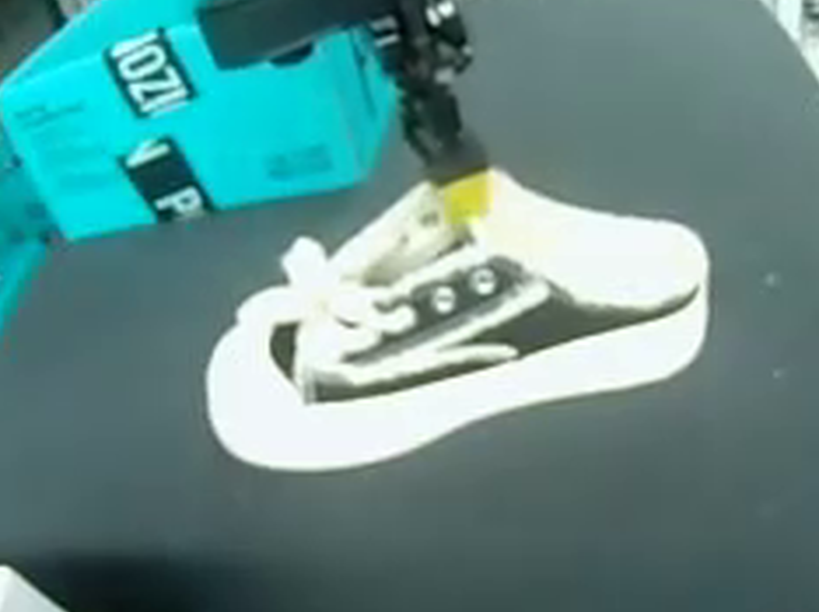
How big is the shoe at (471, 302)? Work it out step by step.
True size ≈ 25.8 cm
Opposite edges: (209, 379), (693, 238)
Apparent size = √((693 − 209)² + (379 − 238)²) = 504 px
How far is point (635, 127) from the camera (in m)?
0.533
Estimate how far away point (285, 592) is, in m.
0.326
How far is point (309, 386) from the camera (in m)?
0.338
